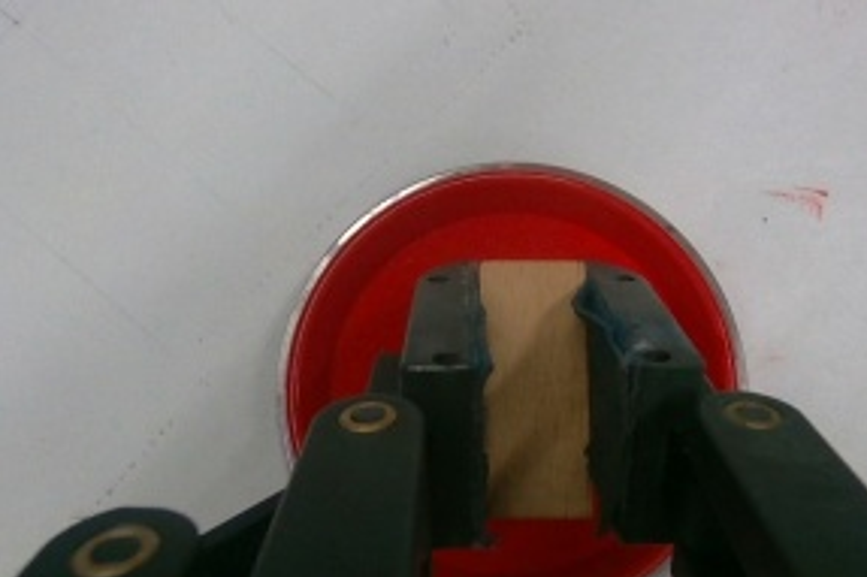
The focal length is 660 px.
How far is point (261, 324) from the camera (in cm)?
12.7
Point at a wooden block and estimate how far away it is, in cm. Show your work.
Position in the image: (536, 397)
Edge pixels: (531, 262), (541, 519)
Span in pixels = sqrt((541 - 531)^2 + (519 - 262)^2) = 257 px
Actual span ≈ 3.6 cm
Depth = focal length * actual span / span in pixels = 660 * 3.6 / 257 = 9.2 cm
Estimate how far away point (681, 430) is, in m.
0.074
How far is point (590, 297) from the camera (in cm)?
9.1
